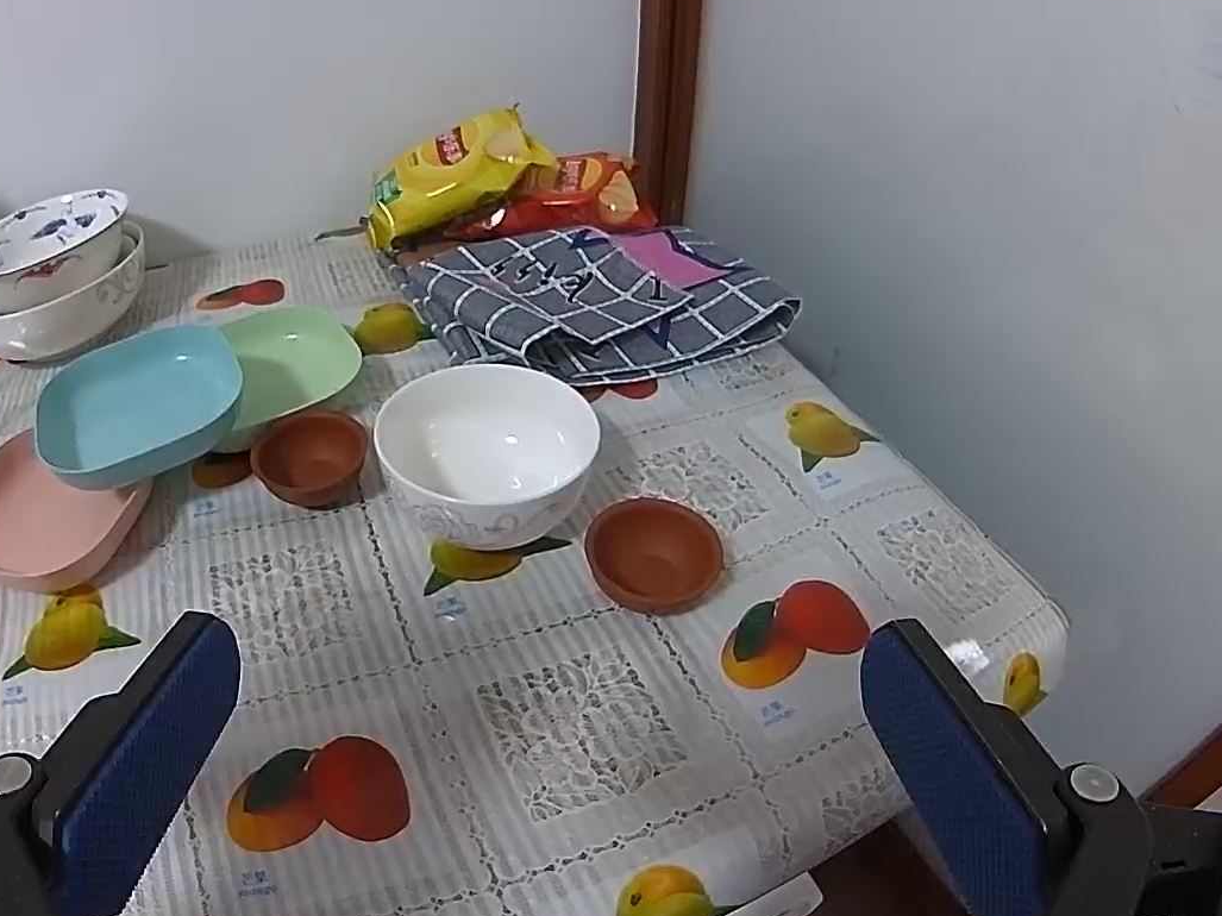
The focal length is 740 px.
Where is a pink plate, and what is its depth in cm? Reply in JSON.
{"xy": [44, 524], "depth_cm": 37.9}
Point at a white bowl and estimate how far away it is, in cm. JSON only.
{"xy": [487, 449], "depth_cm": 44.1}
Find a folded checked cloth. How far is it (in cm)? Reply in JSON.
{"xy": [597, 297], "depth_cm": 57.2}
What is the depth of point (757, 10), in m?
0.657
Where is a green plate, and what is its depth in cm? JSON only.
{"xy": [300, 357], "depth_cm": 54.2}
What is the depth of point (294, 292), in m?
0.630
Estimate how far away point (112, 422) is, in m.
0.421
